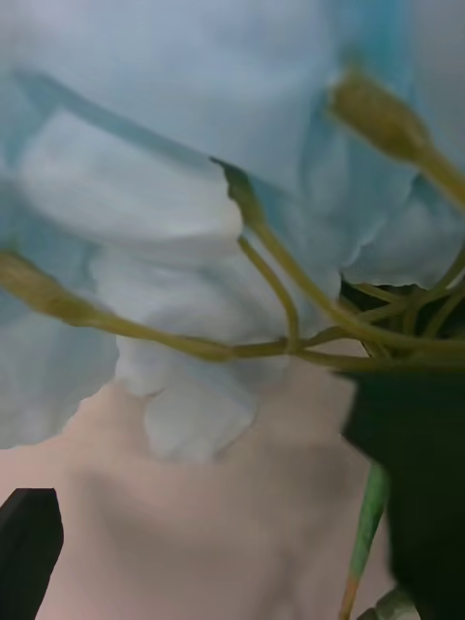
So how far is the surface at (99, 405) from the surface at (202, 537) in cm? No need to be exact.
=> Somewhere around 6 centimeters.
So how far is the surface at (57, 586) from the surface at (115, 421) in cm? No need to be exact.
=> Somewhere around 7 centimeters.
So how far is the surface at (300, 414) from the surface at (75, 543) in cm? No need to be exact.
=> Somewhere around 10 centimeters.
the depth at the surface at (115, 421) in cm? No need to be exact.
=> It's about 12 centimeters away.
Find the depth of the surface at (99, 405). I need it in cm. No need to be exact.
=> Roughly 12 centimeters from the viewpoint.
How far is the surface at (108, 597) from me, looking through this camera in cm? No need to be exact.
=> 14 centimeters, roughly.
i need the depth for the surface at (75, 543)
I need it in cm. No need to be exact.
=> Its depth is about 14 centimeters.
